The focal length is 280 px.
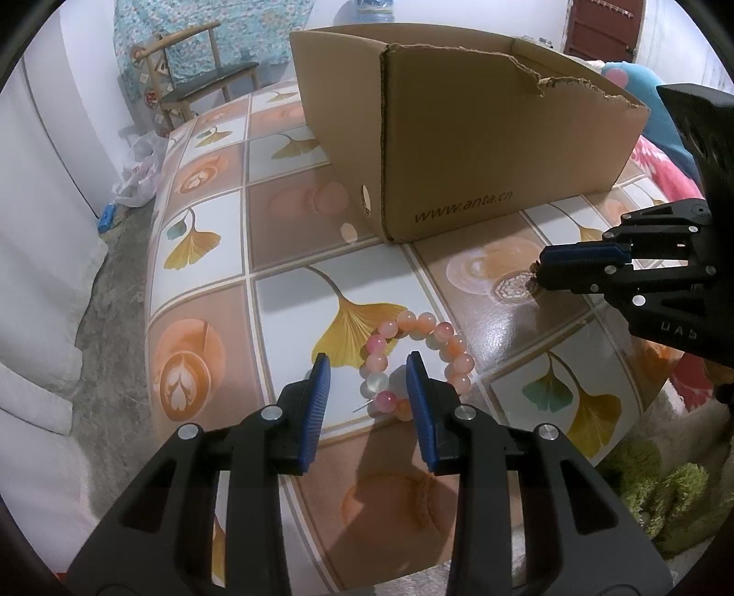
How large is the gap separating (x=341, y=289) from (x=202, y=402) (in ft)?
0.324

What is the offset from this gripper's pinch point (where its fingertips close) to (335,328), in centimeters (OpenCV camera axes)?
(-1.7, -1.6, 1.1)

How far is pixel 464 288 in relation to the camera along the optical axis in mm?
153

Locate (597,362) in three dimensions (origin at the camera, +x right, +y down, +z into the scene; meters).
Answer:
(0.136, 0.042, 0.123)

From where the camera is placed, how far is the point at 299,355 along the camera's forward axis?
0.439 ft

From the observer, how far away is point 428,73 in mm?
81

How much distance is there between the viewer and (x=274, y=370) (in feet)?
0.426

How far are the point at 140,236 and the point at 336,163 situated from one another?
45.53 inches

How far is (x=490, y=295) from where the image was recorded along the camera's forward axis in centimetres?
15.0

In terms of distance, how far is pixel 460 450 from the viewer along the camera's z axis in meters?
0.062

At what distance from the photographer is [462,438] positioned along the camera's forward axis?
0.066 m

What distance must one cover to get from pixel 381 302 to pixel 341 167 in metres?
0.110

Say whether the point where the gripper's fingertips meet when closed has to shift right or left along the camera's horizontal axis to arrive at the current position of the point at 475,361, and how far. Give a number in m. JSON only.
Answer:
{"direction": "right", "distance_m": 0.053}

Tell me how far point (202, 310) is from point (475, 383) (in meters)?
0.156

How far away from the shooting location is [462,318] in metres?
0.143

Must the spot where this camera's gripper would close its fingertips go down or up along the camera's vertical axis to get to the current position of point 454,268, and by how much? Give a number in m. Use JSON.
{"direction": "up", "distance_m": 0.049}

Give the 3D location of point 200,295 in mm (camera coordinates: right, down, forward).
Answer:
(-105, 2, 154)

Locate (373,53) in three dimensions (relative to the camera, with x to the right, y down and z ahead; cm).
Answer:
(0.1, -8.9, 7.7)

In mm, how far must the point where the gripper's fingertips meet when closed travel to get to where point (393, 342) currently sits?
17

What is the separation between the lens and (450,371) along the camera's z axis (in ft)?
0.421

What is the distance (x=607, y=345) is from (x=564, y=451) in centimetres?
12.4

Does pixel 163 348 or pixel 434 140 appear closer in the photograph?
pixel 434 140

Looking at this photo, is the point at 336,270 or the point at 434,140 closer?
the point at 434,140

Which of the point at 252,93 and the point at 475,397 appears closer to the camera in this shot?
the point at 475,397

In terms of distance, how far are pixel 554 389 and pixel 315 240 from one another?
0.166m

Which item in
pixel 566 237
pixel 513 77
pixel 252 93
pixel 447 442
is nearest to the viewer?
pixel 447 442

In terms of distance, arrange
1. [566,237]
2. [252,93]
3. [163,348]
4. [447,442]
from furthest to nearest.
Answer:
[252,93] > [566,237] > [163,348] > [447,442]
